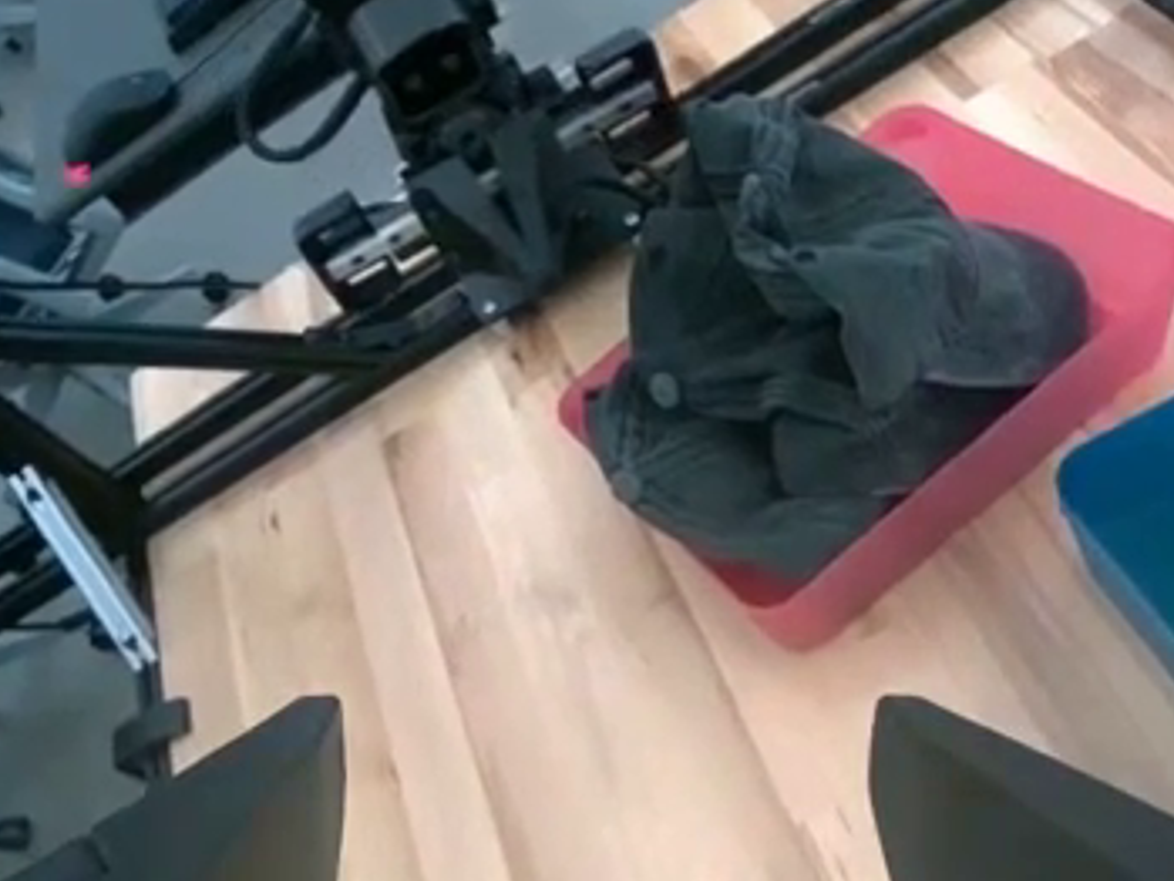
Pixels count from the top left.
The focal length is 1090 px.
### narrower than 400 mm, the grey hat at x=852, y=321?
Yep

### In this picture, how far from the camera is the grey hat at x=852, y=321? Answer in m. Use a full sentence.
From the viewpoint of this photo, the grey hat at x=852, y=321 is 0.439 m away.

